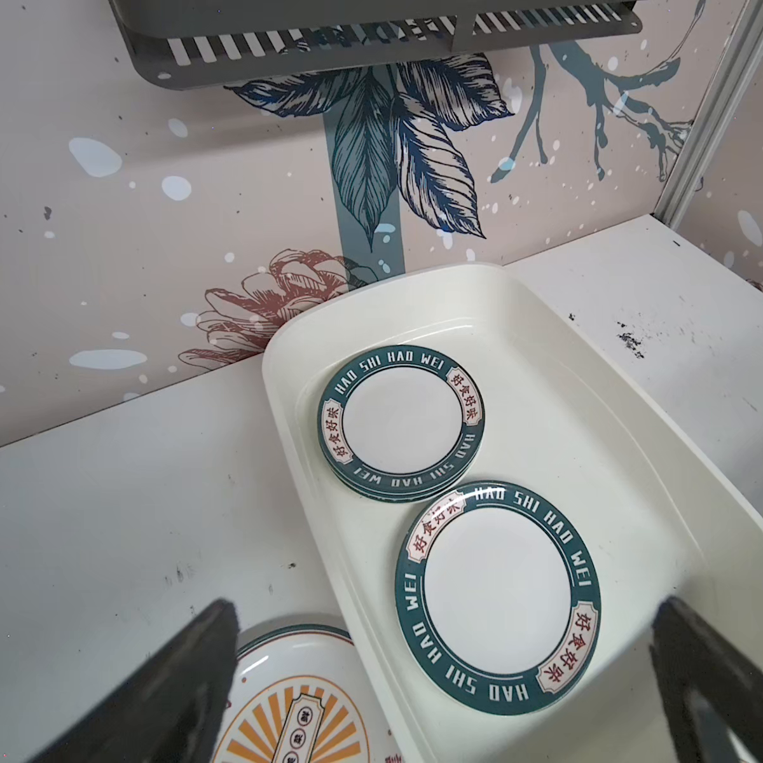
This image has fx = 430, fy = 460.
Q1. distance left right from fingers to the green-rimmed round white plate seen at (x=304, y=713)?
A1. That's 4.2 inches to the left.

Q2. How deep is the green-rimmed round white plate seen at (x=304, y=713) relative to the fingertips, in the gripper's pointing direction?
A2. About 4.7 inches, forward only.

